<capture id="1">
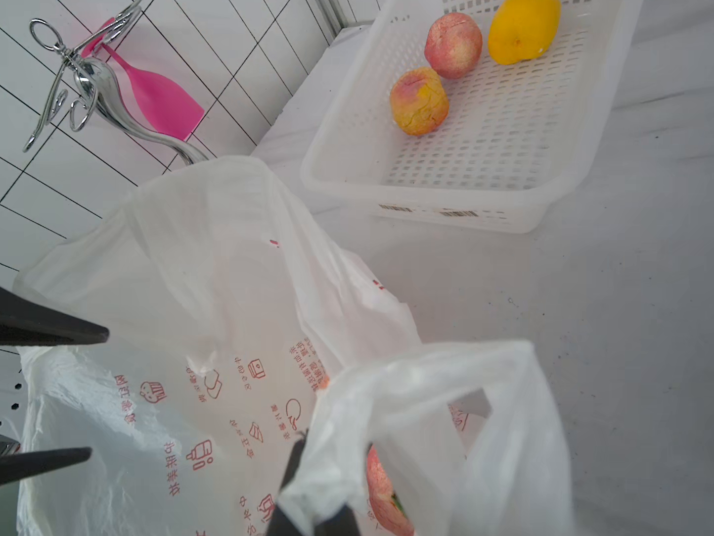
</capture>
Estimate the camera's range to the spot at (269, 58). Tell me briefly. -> 0.682 meters, roughly.
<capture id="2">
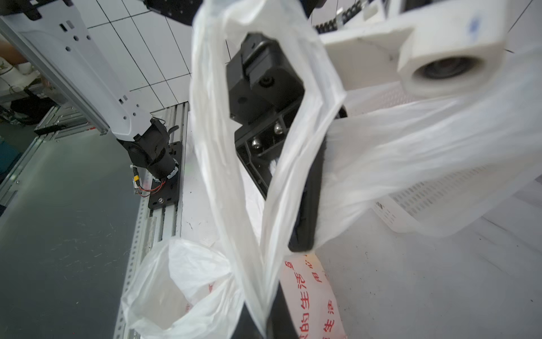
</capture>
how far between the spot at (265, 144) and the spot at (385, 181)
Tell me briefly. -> 0.076 meters or so.
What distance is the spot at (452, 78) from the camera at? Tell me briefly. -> I'd estimate 0.072 meters.
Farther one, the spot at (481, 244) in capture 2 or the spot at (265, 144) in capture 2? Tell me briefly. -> The spot at (481, 244) in capture 2.
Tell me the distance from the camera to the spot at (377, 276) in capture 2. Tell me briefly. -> That's 0.314 meters.
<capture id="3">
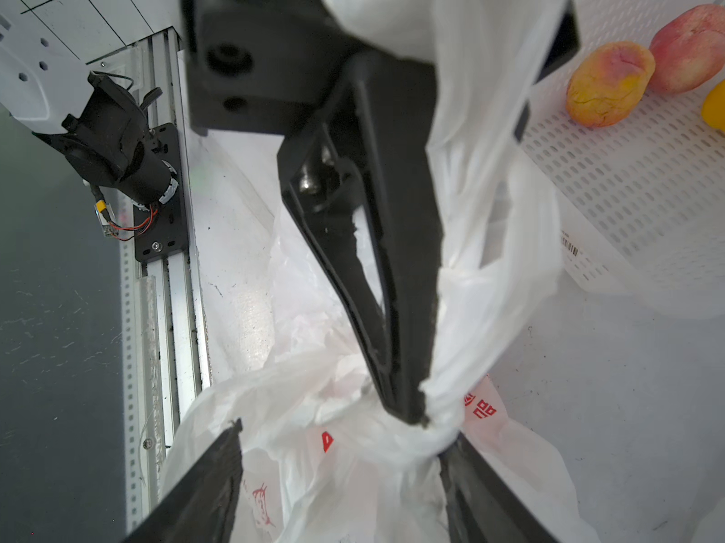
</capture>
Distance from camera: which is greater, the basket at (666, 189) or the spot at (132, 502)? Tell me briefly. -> I think the basket at (666, 189).
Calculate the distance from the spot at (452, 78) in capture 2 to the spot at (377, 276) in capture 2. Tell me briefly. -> 0.333 meters or so.
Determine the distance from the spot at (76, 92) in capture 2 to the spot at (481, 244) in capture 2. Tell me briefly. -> It comes to 0.707 meters.
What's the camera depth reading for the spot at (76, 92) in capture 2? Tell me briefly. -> It's about 0.300 meters away.
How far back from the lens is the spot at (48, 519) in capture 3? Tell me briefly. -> 0.290 meters.
